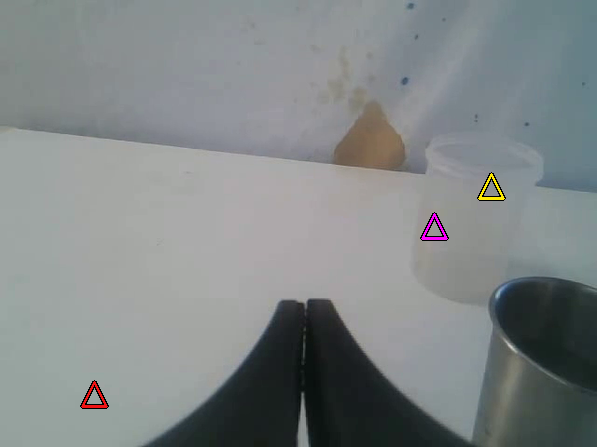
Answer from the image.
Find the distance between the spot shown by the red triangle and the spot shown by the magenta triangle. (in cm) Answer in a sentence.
Between the spot shown by the red triangle and the spot shown by the magenta triangle, the distance is 30.9 cm.
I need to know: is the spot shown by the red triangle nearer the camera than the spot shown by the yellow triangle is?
Yes.
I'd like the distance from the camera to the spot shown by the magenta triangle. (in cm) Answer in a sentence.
The z-distance from the camera to the spot shown by the magenta triangle is 42.7 cm.
